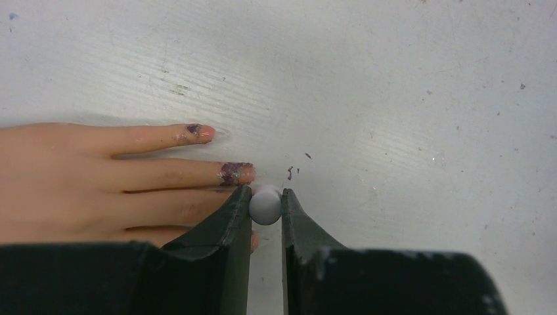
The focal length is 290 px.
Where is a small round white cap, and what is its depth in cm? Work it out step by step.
Position in the image: (265, 199)
Edge pixels: (265, 185), (265, 224)
Apparent size = 224 - 185 = 39 px
Real size ~ 1.8 cm
Depth = focal length * real size / apparent size = 290 * 1.8 / 39 = 13.4 cm
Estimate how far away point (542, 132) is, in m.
0.23
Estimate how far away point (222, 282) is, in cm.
6.2
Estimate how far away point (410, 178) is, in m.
0.20
